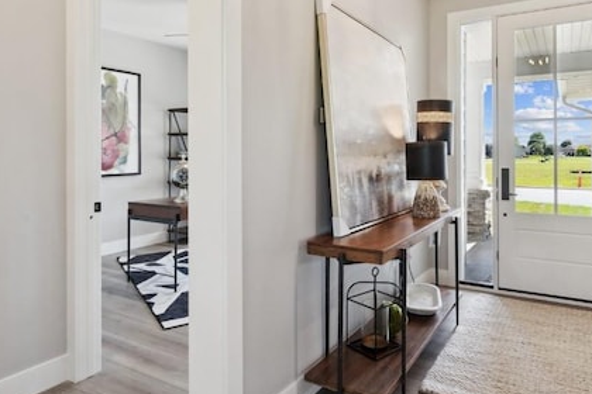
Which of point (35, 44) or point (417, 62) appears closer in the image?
point (35, 44)

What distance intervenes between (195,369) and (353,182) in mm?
1112

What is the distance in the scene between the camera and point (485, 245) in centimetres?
522

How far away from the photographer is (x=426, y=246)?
3.69m

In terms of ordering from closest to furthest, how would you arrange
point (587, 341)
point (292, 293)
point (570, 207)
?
point (292, 293), point (587, 341), point (570, 207)

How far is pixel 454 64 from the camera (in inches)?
139

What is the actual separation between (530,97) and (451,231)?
4.40 feet

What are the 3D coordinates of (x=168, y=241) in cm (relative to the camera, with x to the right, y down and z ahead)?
(-169, 58, 594)

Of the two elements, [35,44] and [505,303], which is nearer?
[35,44]

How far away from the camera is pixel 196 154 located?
1.63 m

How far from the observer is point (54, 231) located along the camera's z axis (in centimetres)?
235

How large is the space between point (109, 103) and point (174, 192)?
156cm

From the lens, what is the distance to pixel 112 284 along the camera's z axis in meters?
4.09

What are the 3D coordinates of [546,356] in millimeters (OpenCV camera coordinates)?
(1471, 935, 2374)

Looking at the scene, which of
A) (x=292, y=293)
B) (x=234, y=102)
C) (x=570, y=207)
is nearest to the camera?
(x=234, y=102)

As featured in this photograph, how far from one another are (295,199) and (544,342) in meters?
1.90

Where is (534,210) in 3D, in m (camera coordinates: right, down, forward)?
(1.97, 0.11, 3.25)

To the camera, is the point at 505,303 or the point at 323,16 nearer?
the point at 323,16

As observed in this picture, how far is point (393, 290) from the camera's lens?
2852 mm

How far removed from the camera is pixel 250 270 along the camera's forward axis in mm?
1716

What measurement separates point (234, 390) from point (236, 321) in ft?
0.84

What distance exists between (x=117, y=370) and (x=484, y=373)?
200 cm

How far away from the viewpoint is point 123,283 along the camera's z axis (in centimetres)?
412
